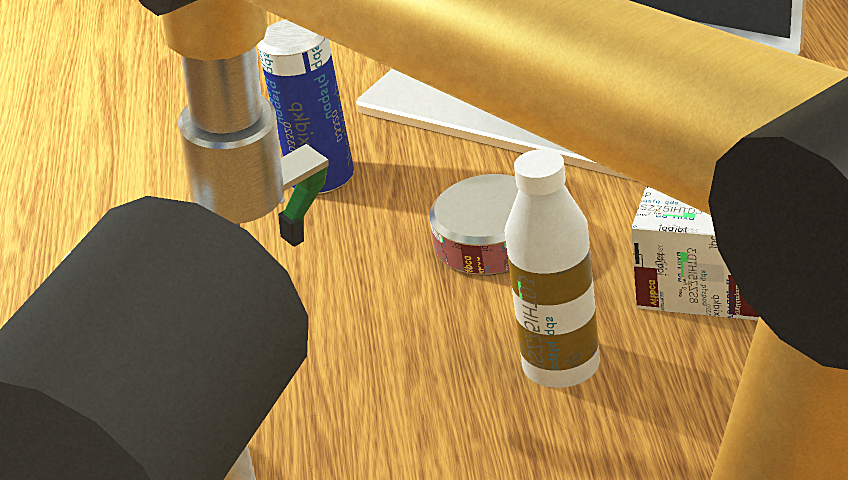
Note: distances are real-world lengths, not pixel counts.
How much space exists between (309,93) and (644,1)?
1.117 ft

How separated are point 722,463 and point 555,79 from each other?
0.15 metres

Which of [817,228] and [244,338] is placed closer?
[817,228]

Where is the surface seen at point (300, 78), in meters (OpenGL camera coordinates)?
(-0.092, 0.120, -1.150)

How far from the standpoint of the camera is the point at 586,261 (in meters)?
0.96

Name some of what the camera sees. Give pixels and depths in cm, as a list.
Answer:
- bottle (551, 275): 94.7 cm

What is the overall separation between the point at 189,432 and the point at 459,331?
24.12 inches

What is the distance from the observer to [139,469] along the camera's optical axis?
43.9 centimetres

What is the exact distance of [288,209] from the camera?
3.239ft

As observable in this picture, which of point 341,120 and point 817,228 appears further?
point 341,120

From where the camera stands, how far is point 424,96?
4.239ft

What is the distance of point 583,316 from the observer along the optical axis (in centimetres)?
97.5

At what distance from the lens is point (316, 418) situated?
1.01m

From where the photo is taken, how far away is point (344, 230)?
46.25 inches

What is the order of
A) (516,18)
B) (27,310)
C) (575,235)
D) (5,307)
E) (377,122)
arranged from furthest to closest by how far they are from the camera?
1. (377,122)
2. (5,307)
3. (575,235)
4. (516,18)
5. (27,310)

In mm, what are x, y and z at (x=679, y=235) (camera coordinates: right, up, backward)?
(166, 3, -1004)

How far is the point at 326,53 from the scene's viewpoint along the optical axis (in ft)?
3.79

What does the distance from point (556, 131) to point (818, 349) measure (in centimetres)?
13.8
